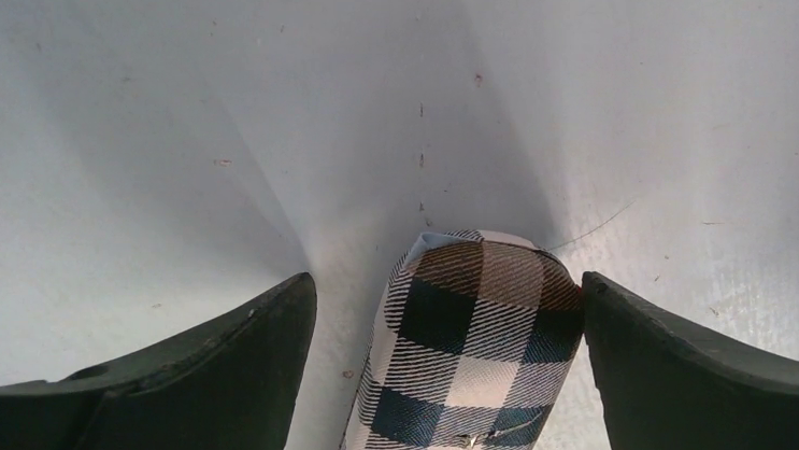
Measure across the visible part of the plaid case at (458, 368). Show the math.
Physical size ≈ 5.7 cm
Opposite edges: (371, 345), (556, 395)
Size in the image = √((556 - 371)² + (395 - 345)²) = 192 px
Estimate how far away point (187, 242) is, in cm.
14.0
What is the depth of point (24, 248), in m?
0.134
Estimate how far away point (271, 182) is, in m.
0.136
